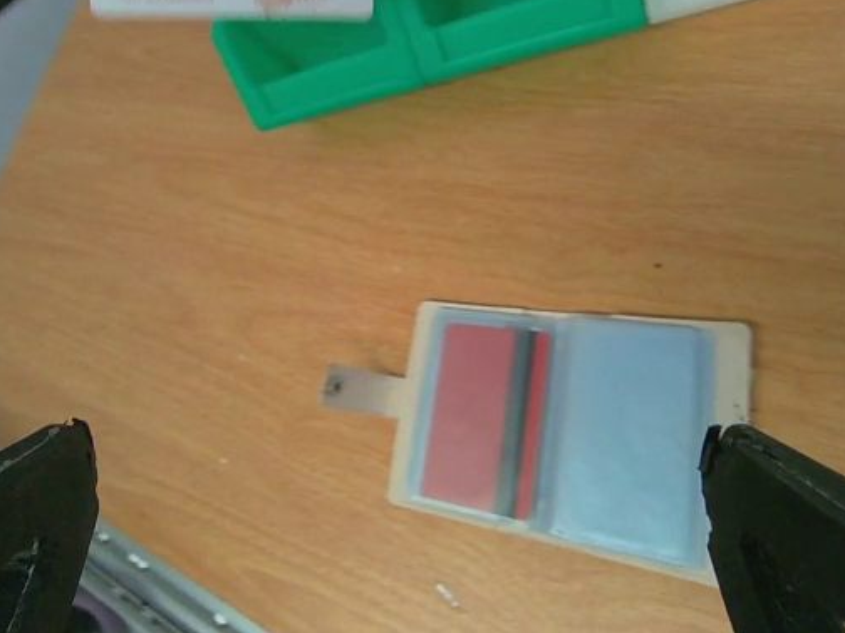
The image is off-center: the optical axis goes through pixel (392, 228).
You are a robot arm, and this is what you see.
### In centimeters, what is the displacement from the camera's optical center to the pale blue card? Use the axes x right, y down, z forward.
10.0, 8.8, 28.3

